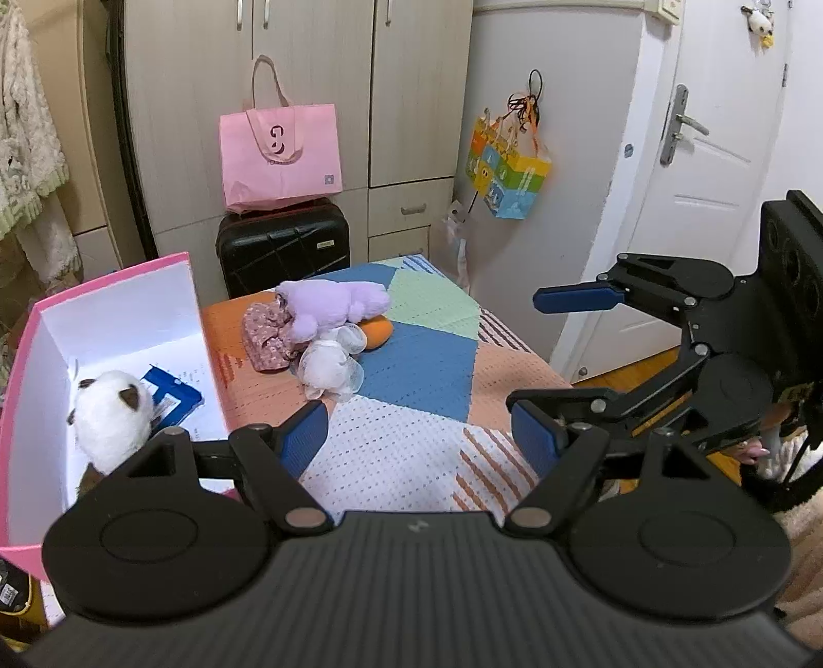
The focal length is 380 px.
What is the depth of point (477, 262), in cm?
135.8
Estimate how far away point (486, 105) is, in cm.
107.8
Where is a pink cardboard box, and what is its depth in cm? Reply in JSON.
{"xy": [132, 318], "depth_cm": 33.9}
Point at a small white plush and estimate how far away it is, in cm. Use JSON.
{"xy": [112, 411], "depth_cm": 21.1}
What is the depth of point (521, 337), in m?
1.203
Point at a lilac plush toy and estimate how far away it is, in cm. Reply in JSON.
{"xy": [321, 304], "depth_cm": 34.5}
